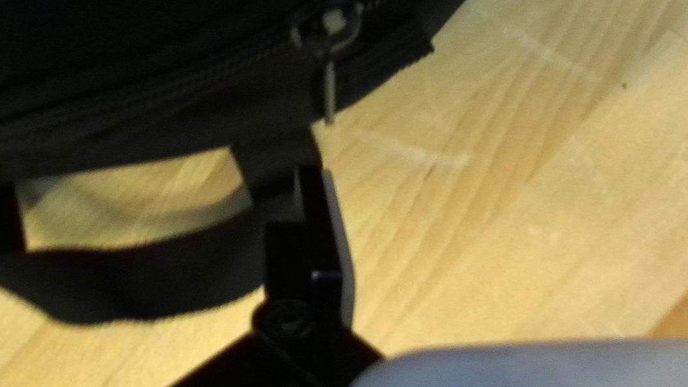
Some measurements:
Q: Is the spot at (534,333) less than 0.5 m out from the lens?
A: Yep.
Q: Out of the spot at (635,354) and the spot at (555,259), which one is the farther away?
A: The spot at (555,259).
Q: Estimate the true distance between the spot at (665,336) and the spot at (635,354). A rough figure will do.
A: 0.16 m.
